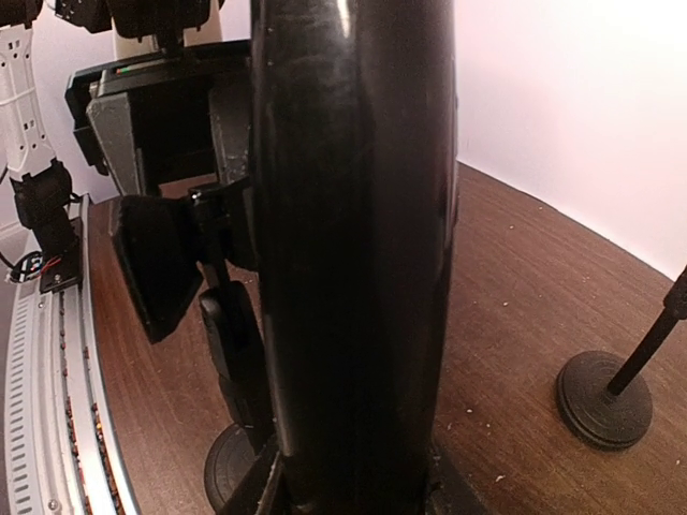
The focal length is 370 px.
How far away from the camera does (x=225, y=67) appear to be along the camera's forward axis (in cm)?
13.4

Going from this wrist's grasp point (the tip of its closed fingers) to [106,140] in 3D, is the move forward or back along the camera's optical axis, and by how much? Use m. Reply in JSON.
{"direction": "forward", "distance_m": 0.020}

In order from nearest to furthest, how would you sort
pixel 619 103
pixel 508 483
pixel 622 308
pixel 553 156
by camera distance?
1. pixel 508 483
2. pixel 622 308
3. pixel 619 103
4. pixel 553 156

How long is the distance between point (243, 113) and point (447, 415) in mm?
273

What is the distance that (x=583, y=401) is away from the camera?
0.855 ft

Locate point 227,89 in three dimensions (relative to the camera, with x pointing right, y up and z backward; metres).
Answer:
(-0.050, 0.067, -0.132)

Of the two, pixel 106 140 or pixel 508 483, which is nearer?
pixel 106 140

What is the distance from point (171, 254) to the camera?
0.089 m

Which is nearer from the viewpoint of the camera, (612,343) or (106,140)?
(106,140)

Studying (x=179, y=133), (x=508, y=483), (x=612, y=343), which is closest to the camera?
(x=179, y=133)

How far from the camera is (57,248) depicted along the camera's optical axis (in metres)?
0.416

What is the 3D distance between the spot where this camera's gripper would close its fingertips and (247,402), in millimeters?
69

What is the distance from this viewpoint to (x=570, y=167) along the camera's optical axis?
1.805ft

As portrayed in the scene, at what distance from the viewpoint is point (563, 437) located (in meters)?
0.253

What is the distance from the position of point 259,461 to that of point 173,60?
0.154 metres

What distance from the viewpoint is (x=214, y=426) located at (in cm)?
26.7

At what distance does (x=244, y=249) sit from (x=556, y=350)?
1.149ft

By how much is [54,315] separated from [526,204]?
0.742 meters

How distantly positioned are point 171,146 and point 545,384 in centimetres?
35.5

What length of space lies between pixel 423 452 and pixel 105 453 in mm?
310

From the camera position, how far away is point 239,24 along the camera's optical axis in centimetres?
61.8

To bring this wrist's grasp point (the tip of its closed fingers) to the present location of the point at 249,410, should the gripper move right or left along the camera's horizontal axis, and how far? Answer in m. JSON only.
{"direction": "left", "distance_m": 0.045}

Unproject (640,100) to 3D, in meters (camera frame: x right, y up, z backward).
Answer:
(0.451, 0.240, -0.403)

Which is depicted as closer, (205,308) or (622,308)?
(205,308)

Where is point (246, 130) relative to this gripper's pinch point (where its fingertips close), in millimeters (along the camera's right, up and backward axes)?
(-41, 102, -38)

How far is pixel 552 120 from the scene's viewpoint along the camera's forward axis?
0.548 metres

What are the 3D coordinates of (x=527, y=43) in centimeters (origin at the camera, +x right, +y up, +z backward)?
(32.2, 38.1, -52.5)
